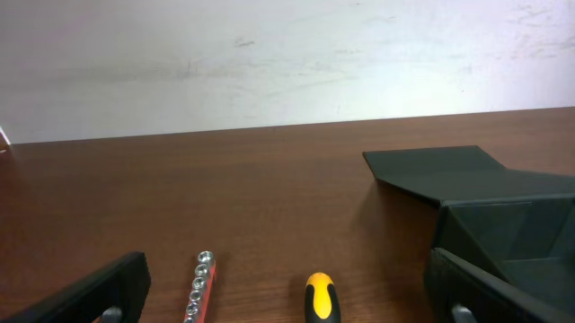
Input: How far is it from the fingertips to the handle?
A: 16 centimetres
B: 10 centimetres
Output: A: 16 centimetres
